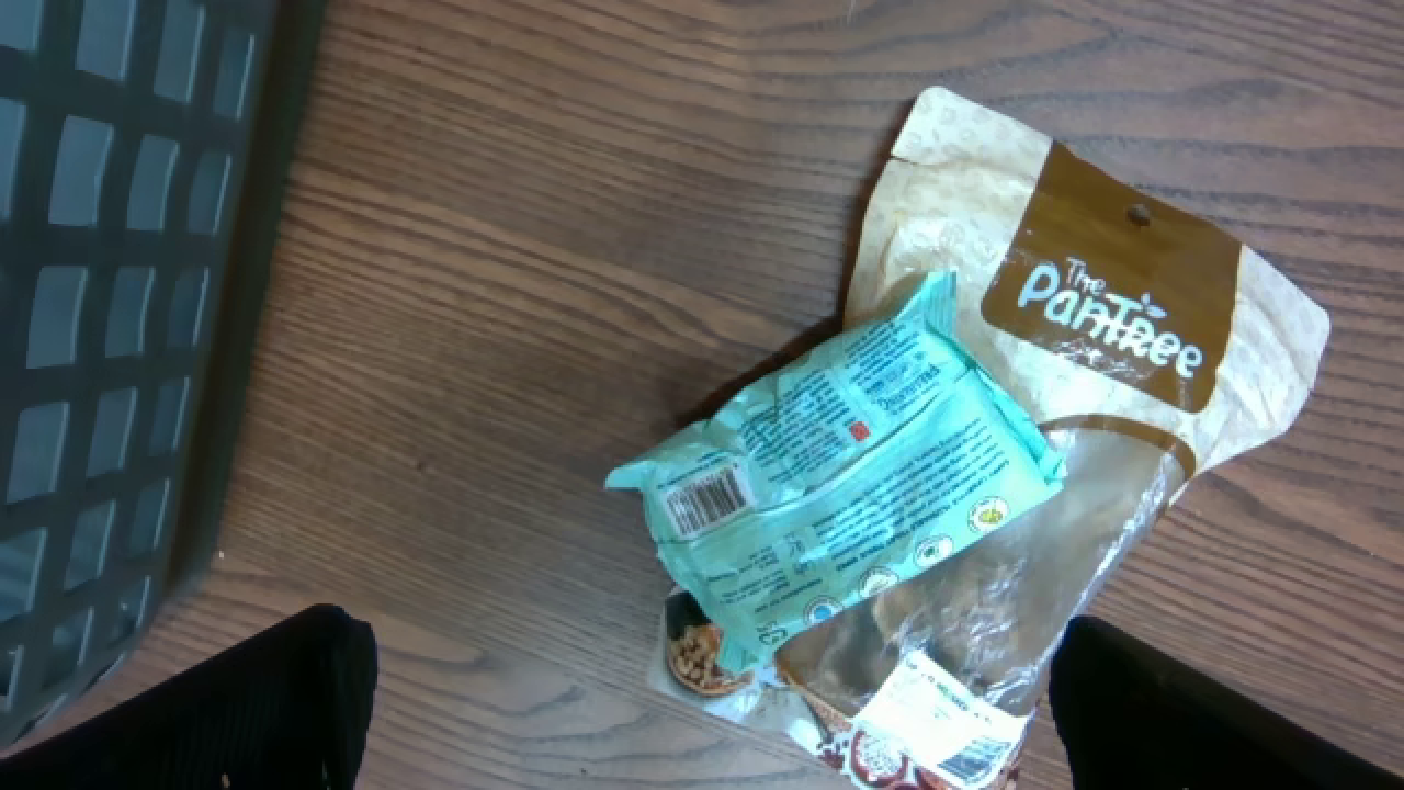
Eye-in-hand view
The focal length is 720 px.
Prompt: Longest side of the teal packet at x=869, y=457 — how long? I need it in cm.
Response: 11.5

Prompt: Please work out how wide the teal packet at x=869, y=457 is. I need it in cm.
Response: 7.3

